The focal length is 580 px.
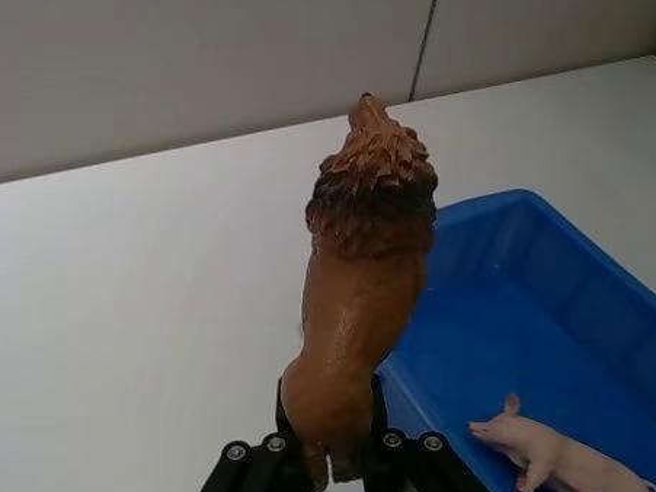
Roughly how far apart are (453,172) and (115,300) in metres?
0.316

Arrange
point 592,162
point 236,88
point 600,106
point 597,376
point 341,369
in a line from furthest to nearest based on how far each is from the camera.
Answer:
point 600,106 > point 592,162 > point 236,88 > point 597,376 > point 341,369

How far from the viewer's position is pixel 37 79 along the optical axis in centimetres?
40.4

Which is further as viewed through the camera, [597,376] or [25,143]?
[25,143]

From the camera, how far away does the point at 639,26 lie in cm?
74.5

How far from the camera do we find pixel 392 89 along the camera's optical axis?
599mm

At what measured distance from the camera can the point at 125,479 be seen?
29.4 centimetres

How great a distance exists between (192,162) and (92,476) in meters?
0.266

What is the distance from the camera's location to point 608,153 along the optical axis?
0.593 meters

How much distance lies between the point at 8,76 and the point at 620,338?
448mm

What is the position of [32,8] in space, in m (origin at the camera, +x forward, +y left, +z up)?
(0.370, 0.203, 0.163)

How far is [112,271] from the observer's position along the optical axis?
1.263ft

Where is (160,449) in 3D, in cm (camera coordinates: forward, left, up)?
(30.8, 8.9, -10.7)

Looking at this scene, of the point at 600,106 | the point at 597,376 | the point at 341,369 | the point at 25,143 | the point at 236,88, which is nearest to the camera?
the point at 341,369

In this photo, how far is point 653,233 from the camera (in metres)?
0.505

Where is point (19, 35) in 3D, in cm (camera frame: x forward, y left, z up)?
(37.8, 21.6, 14.7)

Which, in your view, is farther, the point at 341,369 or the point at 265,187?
the point at 265,187

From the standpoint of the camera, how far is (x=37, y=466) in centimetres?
29.0

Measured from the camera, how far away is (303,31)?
1.625ft

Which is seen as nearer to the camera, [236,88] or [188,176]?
[188,176]

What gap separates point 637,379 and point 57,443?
33.6 centimetres

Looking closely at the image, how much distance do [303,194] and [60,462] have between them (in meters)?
0.263

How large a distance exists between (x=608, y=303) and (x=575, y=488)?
4.71 inches
